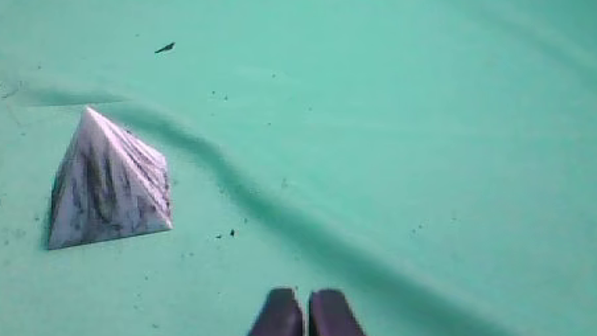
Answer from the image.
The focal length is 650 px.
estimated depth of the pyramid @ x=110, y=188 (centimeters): 32.2
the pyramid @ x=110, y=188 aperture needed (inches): 2.3
